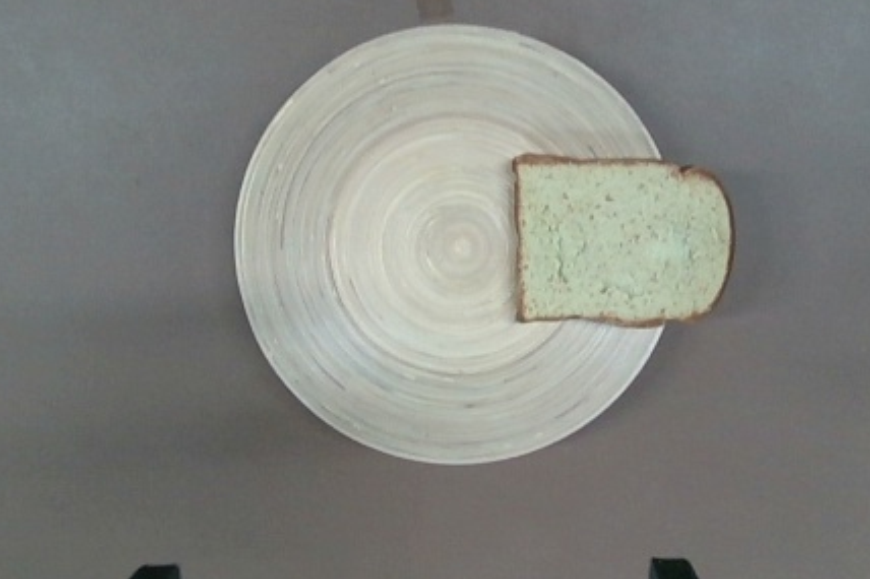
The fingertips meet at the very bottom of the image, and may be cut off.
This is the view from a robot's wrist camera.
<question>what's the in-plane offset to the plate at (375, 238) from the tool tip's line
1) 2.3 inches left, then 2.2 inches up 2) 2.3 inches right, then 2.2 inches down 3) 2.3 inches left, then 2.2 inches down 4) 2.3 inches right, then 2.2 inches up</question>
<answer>1)</answer>
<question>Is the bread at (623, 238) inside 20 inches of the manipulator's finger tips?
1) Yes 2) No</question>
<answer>1)</answer>
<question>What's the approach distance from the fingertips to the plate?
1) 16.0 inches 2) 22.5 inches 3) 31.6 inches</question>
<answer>1)</answer>
